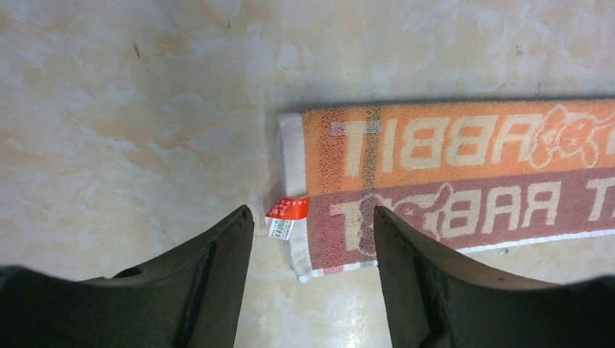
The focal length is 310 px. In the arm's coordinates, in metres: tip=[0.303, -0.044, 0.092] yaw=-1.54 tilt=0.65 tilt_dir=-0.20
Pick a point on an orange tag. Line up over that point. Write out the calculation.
Orange tag: pixel (289, 209)
Going straight down, the gripper lands at: (296, 180)
Gap right in the image ~ -0.006 m
Gap up in the image ~ -0.020 m
Image right, in the arm's axes = (cos(yaw), sin(yaw)) = (cos(-1.54), sin(-1.54)) = (0.031, -1.000)
Image up, in the arm's axes = (-sin(yaw), cos(yaw)) = (1.000, 0.031)
Move = gap right * image right + gap up * image up = -0.006 * (0.031, -1.000) + (-0.020) * (1.000, 0.031) = (-0.020, 0.005) m
New position = tip + move = (0.303, -0.044) + (-0.020, 0.005) = (0.283, -0.039) m
Length of the move = sqrt((-0.020)**2 + 0.005**2) = 0.021 m
Lined up before the move (within 0.02 m)? 0.021 >= 0.02, so no
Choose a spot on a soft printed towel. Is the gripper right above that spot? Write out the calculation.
Soft printed towel: pixel (489, 170)
Going straight down, the gripper lands at: (296, 180)
Gap right in the image ~ 0.165 m
Gap up in the image ~ -0.005 m (measured parallel to the ground, though from here the point appears above the landing spot)
Image right, in the arm's axes = (cos(yaw), sin(yaw)) = (cos(-1.54), sin(-1.54)) = (0.031, -1.000)
Image up, in the arm's axes = (-sin(yaw), cos(yaw)) = (1.000, 0.031)
Move = gap right * image right + gap up * image up = 0.165 * (0.031, -1.000) + (-0.005) * (1.000, 0.031) = (0.000, -0.165) m
New position = tip + move = (0.303, -0.044) + (0.000, -0.165) = (0.303, -0.209) m
Length of the move = sqrt(0.000**2 + (-0.165)**2) = 0.165 m
Lined up (within 0.02 m)? 0.165 >= 0.02, so no
